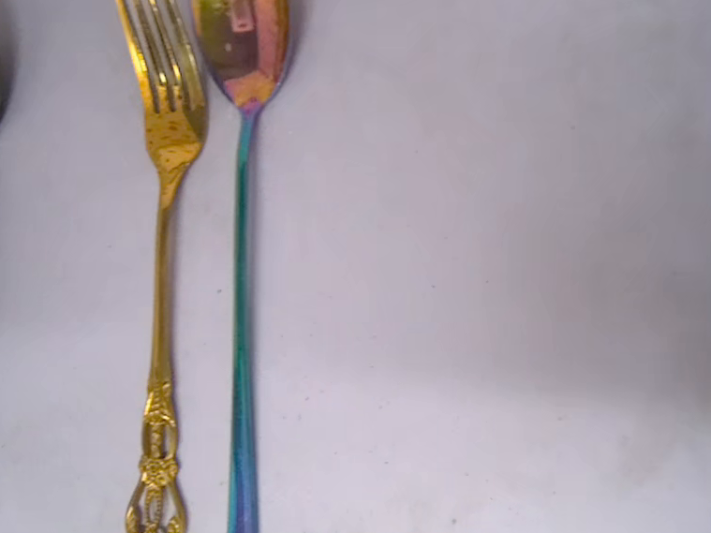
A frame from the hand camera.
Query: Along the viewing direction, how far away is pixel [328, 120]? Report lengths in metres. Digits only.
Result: 0.232
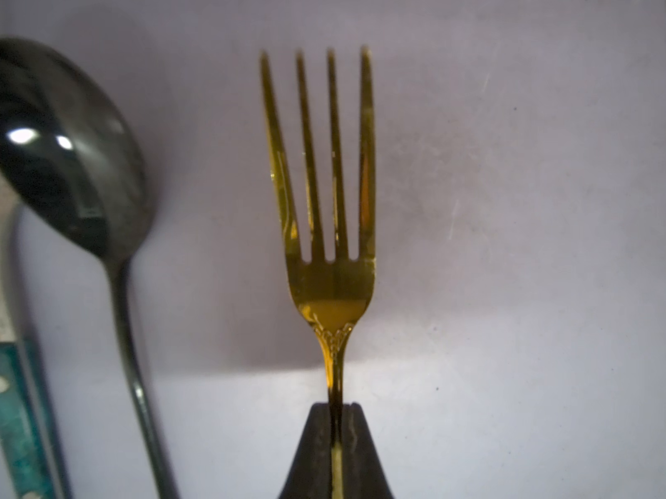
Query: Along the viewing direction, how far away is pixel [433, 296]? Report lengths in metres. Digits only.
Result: 0.107
